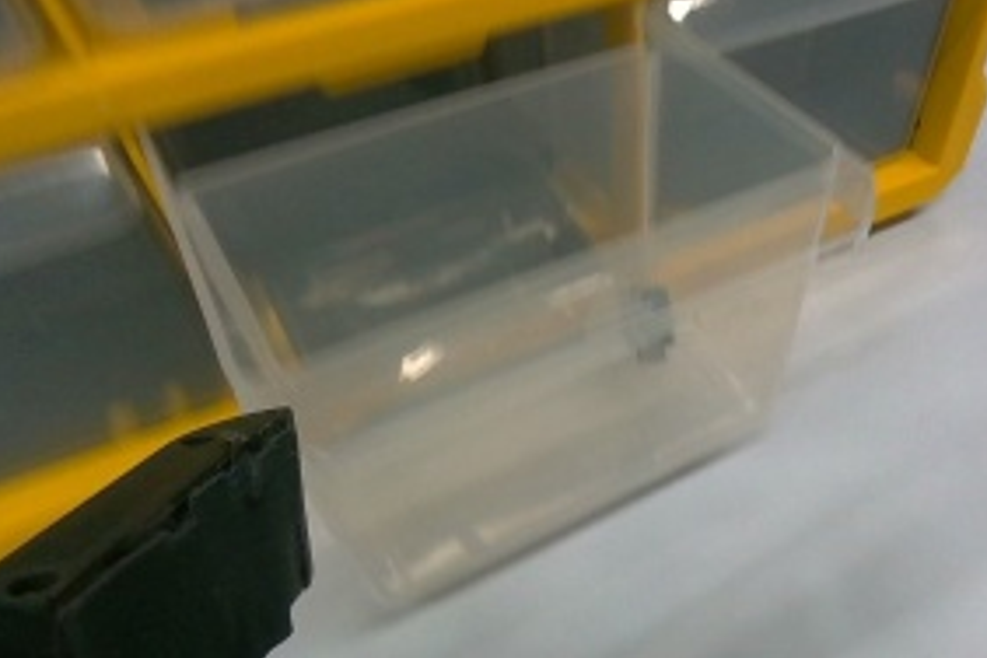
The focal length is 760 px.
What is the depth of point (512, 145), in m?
0.19
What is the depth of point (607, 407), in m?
0.18
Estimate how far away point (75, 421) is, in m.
0.19
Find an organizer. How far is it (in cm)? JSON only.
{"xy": [502, 264], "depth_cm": 22.2}
